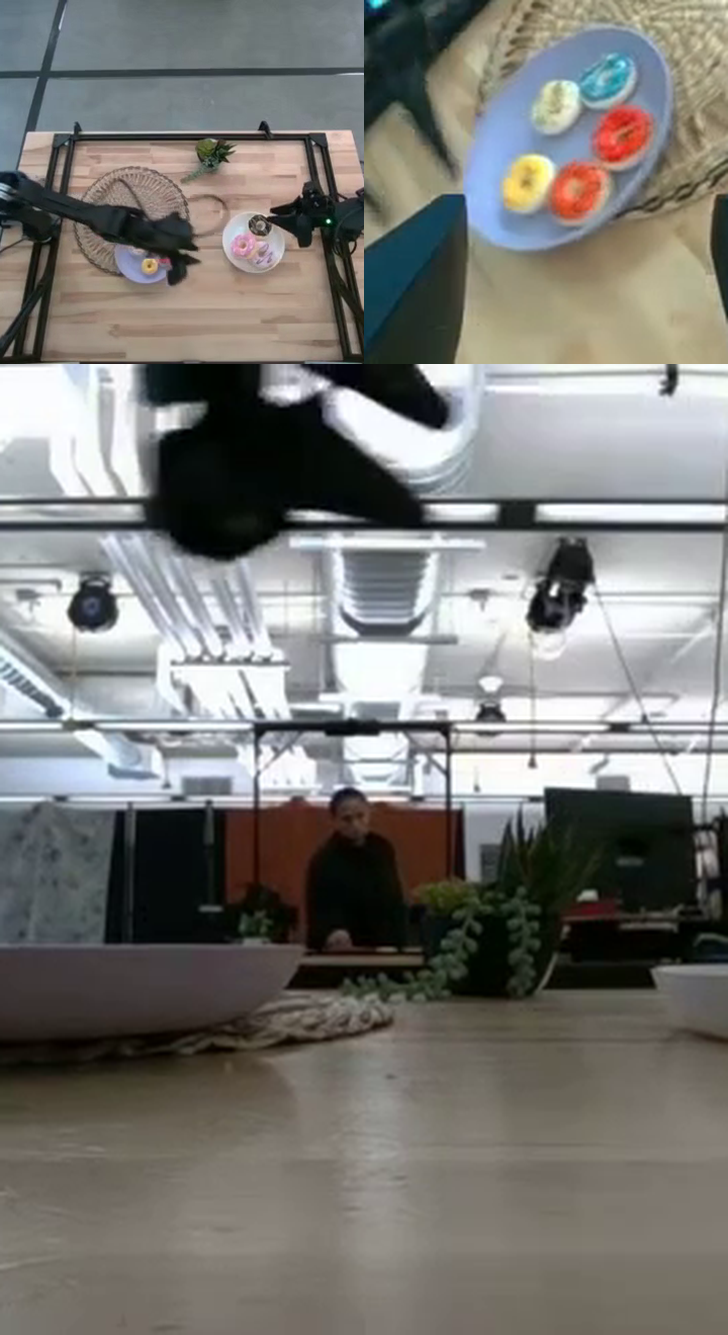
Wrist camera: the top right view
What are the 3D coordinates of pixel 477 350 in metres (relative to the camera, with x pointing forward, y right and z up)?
(0.499, -0.050, -0.124)

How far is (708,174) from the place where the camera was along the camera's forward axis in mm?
439

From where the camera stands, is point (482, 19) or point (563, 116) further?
point (482, 19)

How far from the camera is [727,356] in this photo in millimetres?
381

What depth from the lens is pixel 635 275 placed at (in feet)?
1.45

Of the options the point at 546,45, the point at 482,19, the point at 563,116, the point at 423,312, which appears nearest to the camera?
the point at 423,312

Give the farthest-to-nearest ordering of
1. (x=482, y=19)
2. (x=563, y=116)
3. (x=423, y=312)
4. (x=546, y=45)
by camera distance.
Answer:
(x=482, y=19) > (x=546, y=45) > (x=563, y=116) > (x=423, y=312)

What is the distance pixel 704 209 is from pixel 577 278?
104 millimetres

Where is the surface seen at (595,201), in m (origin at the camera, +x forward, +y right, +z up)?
(0.463, 0.035, -0.013)

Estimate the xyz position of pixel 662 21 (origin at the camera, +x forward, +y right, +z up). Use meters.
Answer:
(0.538, 0.097, 0.134)

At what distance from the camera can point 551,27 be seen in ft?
2.08

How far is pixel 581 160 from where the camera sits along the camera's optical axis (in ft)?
1.67

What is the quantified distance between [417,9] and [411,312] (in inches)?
10.06

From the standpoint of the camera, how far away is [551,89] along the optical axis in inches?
21.56

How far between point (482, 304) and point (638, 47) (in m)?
0.23

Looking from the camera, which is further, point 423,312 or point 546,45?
point 546,45

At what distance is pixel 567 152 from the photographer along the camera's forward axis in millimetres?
526

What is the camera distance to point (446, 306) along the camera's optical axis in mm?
90

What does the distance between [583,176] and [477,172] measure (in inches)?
4.86

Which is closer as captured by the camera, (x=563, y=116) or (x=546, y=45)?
(x=563, y=116)

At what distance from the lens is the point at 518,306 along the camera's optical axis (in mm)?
494

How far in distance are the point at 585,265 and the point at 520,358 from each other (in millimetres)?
78

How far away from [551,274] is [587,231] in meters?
0.06
